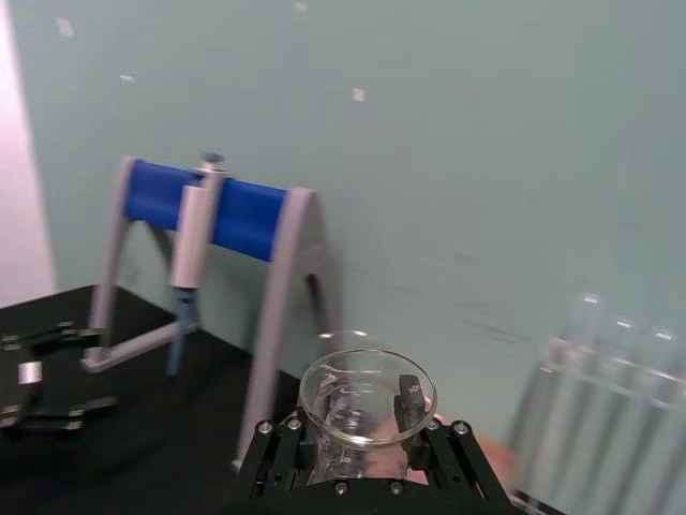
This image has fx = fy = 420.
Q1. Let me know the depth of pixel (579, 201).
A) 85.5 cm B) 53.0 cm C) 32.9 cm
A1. C

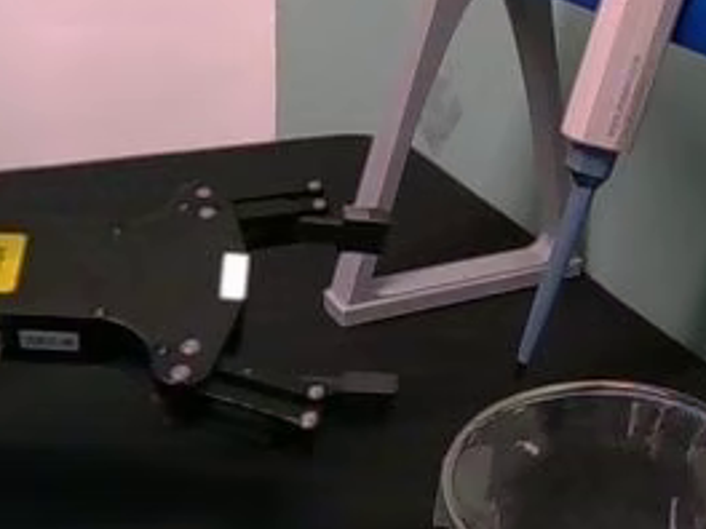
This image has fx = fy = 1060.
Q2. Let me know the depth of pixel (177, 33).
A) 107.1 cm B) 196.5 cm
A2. A

